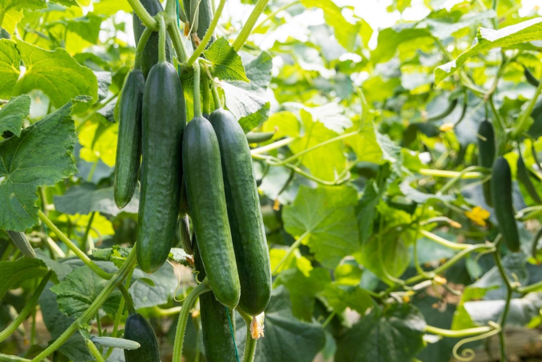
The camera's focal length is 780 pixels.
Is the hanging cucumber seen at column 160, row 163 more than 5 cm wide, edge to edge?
no
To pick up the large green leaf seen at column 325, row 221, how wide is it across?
approx. 12.2 cm
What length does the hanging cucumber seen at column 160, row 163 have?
approx. 20.1 cm
